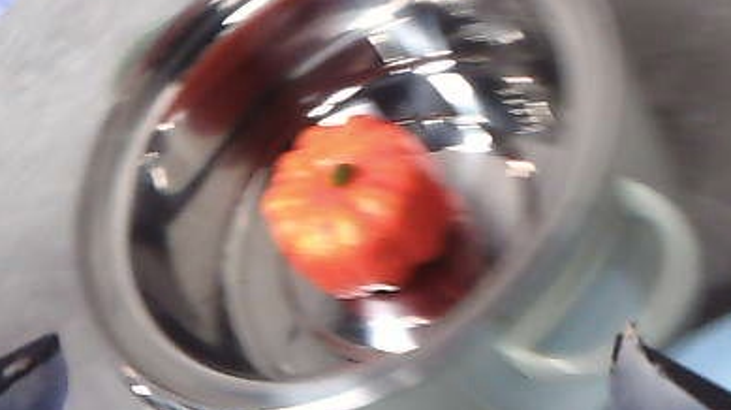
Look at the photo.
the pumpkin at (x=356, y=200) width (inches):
3
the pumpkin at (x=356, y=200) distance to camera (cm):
35
